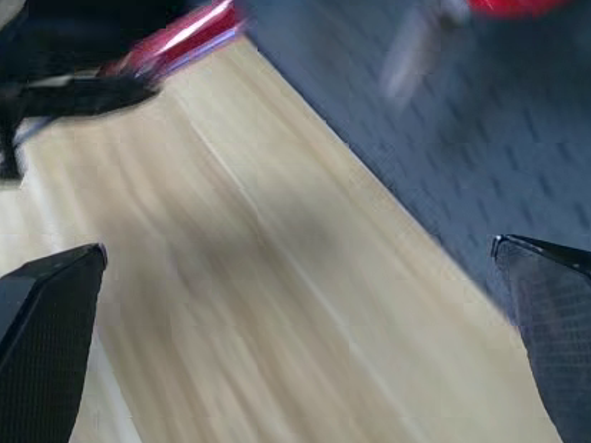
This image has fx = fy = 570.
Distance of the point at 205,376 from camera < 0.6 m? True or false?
true

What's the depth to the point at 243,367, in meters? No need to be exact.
about 0.34 m

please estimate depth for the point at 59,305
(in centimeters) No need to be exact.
about 8 cm

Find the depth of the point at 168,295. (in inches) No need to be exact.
about 15 in

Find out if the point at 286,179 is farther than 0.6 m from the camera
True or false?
false

